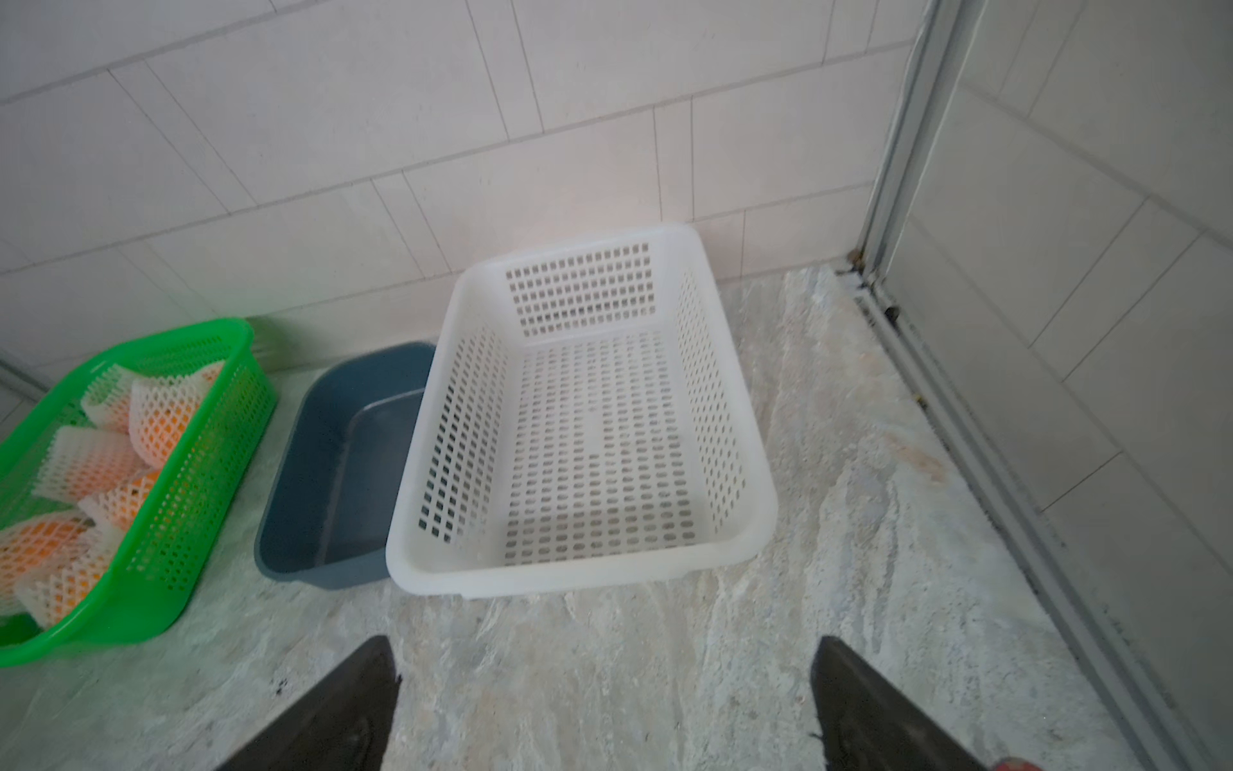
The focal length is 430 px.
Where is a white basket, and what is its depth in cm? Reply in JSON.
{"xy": [588, 472], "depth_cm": 42.2}
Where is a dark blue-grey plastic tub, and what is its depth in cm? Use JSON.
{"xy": [327, 518], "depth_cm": 45.8}
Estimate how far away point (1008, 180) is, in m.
0.360
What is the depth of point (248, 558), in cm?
45.3
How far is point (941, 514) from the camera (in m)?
0.344
